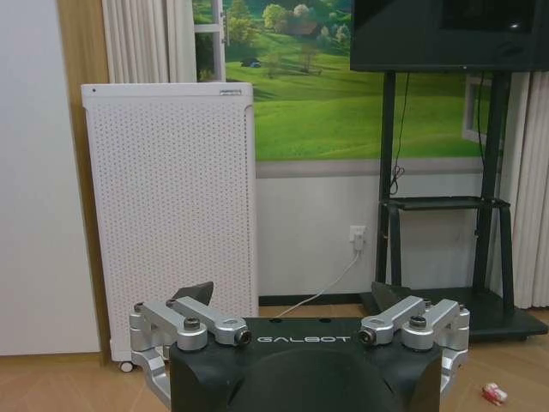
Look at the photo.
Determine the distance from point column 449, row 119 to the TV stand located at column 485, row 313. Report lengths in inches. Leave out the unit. 36.9
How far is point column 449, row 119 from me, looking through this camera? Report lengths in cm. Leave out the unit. 165.9
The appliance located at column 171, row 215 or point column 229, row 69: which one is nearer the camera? appliance located at column 171, row 215
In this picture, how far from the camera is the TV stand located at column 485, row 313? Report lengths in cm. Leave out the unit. 153.4
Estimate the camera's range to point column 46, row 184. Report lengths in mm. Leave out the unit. 1167
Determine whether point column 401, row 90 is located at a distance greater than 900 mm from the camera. Yes.
